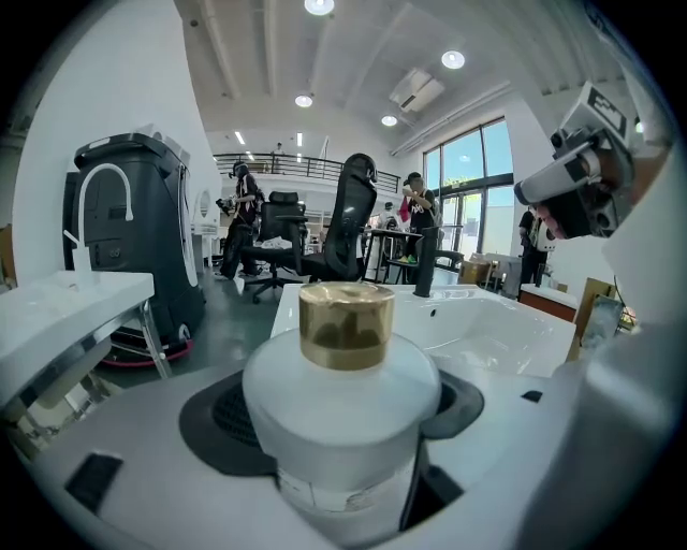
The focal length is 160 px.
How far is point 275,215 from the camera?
5.555 ft

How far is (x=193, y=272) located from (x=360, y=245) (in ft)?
3.763

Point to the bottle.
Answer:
(340,414)

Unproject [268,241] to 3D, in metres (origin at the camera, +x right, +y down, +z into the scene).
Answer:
(-0.724, -0.342, 1.517)

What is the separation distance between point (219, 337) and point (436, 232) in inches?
44.36

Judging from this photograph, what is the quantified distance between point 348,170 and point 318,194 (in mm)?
5292

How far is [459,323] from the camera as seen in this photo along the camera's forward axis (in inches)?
15.71

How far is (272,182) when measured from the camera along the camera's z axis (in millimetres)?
4835

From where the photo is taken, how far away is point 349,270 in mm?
1018

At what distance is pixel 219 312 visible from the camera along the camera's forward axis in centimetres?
105.0

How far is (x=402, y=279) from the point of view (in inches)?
87.53

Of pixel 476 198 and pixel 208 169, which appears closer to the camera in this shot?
pixel 208 169

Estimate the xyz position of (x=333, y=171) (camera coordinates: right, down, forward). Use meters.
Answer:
(-0.293, -3.733, 5.208)

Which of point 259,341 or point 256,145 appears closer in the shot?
point 259,341

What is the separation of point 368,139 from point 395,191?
2.381m

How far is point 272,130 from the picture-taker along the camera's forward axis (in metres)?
4.360

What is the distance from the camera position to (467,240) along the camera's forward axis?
3.904 m

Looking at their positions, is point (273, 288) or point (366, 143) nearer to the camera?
point (273, 288)
